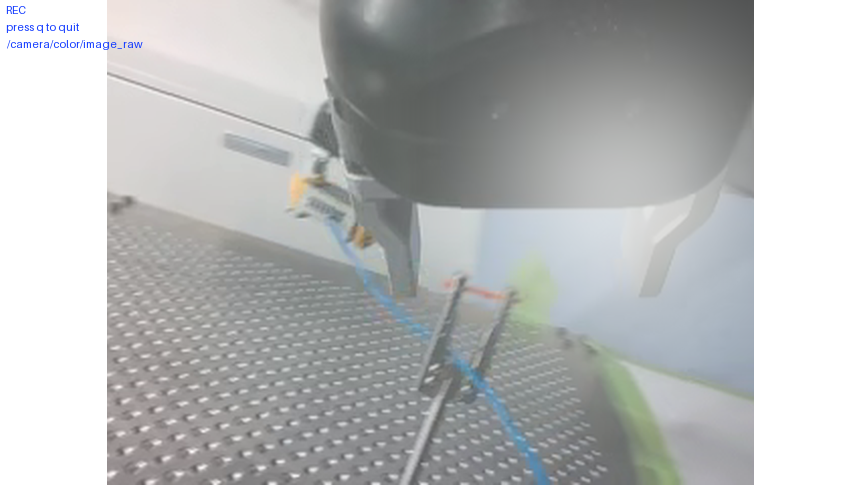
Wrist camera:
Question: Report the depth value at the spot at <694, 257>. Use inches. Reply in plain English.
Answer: About 40.0 inches.

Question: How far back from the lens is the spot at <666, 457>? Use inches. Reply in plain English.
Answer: It's 20.6 inches away.

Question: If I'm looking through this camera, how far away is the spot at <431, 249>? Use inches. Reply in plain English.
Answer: The depth is 40.4 inches.

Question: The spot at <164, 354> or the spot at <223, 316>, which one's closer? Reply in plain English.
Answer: The spot at <164, 354> is nearer.

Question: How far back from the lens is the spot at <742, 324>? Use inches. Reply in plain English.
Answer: The depth is 36.0 inches.

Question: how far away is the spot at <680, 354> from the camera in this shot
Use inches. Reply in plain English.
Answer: Roughly 34.2 inches from the viewpoint.

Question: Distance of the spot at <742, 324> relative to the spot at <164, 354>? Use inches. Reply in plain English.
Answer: Straight line: 32.2 inches.

